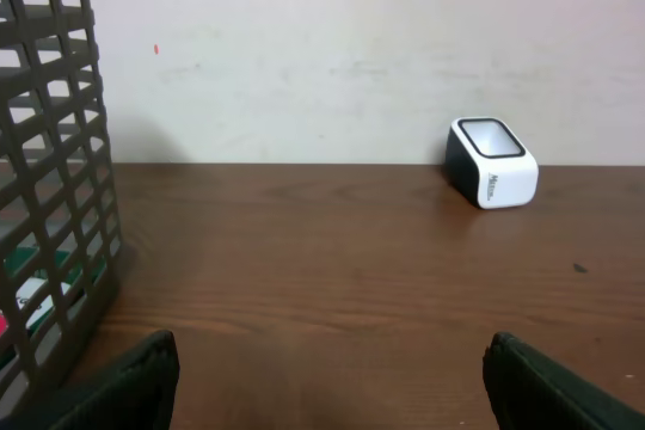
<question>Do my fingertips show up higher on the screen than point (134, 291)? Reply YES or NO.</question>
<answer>NO</answer>
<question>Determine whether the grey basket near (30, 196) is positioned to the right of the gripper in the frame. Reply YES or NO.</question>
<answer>NO</answer>
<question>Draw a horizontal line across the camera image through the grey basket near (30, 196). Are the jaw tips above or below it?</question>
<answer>below</answer>
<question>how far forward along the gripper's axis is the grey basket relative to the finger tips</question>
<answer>125 mm</answer>
